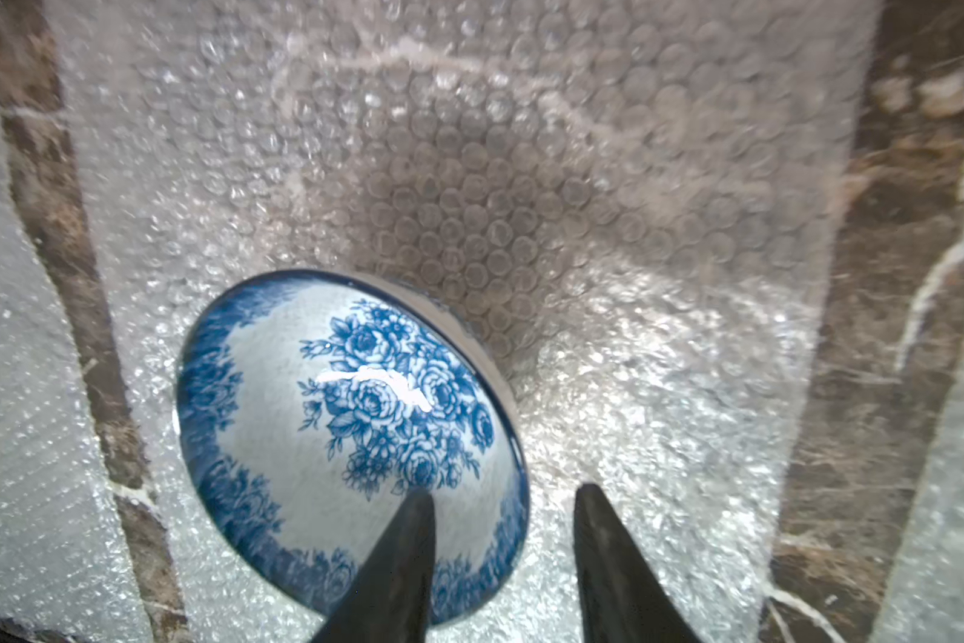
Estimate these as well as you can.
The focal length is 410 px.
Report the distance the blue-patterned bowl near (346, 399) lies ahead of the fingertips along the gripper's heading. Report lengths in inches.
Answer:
2.6 in
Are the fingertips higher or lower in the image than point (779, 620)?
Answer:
higher
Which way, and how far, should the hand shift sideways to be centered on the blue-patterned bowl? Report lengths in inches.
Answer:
2.6 in left
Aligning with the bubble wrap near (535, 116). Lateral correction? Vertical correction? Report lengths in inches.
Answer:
0.4 in right and 2.8 in up
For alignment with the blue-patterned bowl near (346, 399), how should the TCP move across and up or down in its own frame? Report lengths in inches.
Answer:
2.6 in left and 1.2 in down
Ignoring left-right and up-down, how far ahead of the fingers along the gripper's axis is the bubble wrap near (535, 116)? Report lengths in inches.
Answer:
3.5 in
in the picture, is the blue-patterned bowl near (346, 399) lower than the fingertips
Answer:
no
